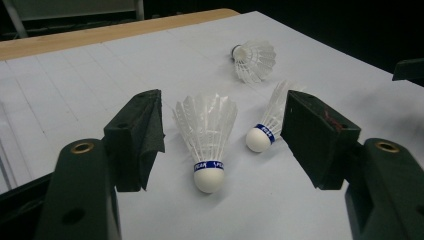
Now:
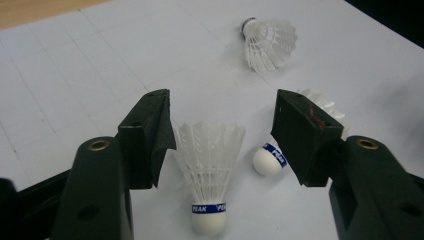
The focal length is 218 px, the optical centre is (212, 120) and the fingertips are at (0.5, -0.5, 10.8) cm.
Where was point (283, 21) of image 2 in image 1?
[263, 42]
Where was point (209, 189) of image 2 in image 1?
[209, 151]
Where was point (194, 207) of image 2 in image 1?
[196, 166]
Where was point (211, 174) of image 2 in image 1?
[208, 136]
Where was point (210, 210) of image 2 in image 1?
[209, 165]
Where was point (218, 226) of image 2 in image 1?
[217, 180]
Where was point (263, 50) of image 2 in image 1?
[250, 68]
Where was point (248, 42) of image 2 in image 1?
[237, 63]
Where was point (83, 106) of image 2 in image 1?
[101, 103]
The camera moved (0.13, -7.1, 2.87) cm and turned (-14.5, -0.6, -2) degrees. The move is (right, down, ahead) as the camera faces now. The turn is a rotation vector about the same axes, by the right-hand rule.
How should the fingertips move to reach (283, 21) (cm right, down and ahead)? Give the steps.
In image 1: (263, 42)
Lens distortion: small
Corrected for the turn = (263, 42) rotated by (14.5, 0.6, 2) degrees = (277, -26)
Shift in y = -26 - 21 = -47 px
Pixels from centre = -26 - 120 = -146 px
Depth = (focal length × move down - pixels from centre × move ahead) / shift = (218 × (-7.1) - (-146) × 2.87) / (-47) = (-1547.8 - (-419.02)) / (-47) = -1128.78 / (-47) = 24.0 cm
Right of the camera = (x - centre x) × depth / focal length = (283 - 212) × 24.0 / 218 = 7.8 cm
Down from the camera = (y - centre y) × depth / focal length = (21 - 120) × 24.0 / 218 = -10.9 cm
From the fingertips = (right, down, depth) - fingertips = (7.8, -10.9, 24.0) - (0.5, -0.5, 10.8) = (7.3, -10.4, 13.2) cm
Between the fingers? no
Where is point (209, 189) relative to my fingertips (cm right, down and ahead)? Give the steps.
In image 1: (209, 151)
Lens distortion: small
Corrected for the turn = (209, 151) rotated by (14.5, 0.6, 2) degrees = (211, 95)
Shift in y = 95 - 189 = -94 px
Pixels from centre = 95 - 120 = -25 px
Depth = (focal length × move down - pixels from centre × move ahead) / shift = (218 × (-7.1) - (-25) × 2.87) / (-94) = (-1547.8 - (-71.75)) / (-94) = -1476.05 / (-94) = 15.7 cm
Right of the camera = (x - centre x) × depth / focal length = (209 - 212) × 15.7 / 218 = -0.2 cm
Down from the camera = (y - centre y) × depth / focal length = (189 - 120) × 15.7 / 218 = 5.0 cm
From the fingertips = (right, down, depth) - fingertips = (-0.2, 5.0, 15.7) - (0.5, -0.5, 10.8) = (-0.7, 5.5, 4.9) cm
Between the fingers? no
